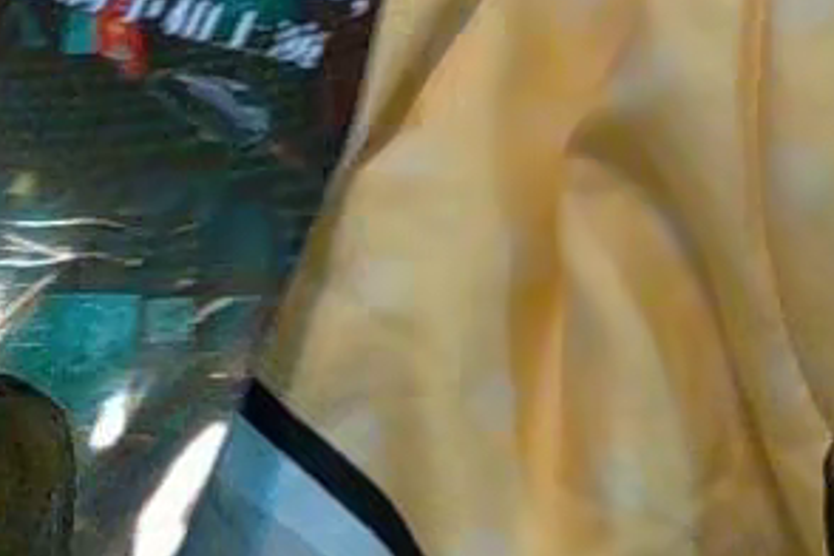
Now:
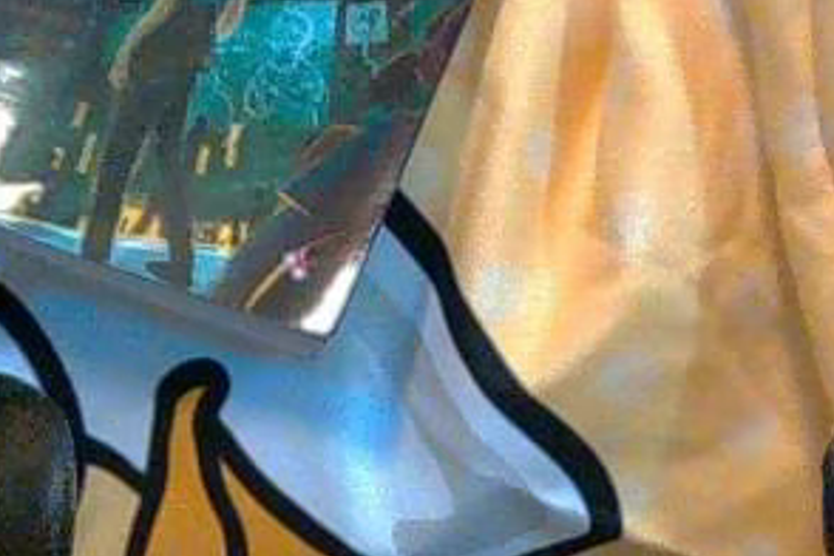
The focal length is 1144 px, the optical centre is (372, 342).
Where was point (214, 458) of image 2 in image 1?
out of view
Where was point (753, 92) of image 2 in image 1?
[721, 330]
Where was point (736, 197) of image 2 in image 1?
[719, 441]
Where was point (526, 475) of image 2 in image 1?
out of view
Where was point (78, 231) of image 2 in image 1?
out of view
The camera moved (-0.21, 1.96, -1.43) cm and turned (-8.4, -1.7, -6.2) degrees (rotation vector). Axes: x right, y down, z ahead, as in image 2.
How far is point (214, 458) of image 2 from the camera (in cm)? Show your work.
Match in image 1: out of view, so can't triangulate
Estimated depth: about 23.3 cm
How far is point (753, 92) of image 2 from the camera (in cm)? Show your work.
Match in image 1: (721, 330)
Lens distortion: small
Without the rotation = (721, 330) rotated by (8.4, 1.7, 6.2) degrees = (771, 201)
Disparity in y = 201 - 92 = 109 px
Pixels from centre = 201 - 342 = -141 px
Depth = (focal length * move down - pixels from centre * move ahead) / disparity = (1144 * 1.96 - (-141) * (-1.43)) / 109 = (2242.24 - 201.63) / 109 = 2040.61 / 109 = 18.7 cm
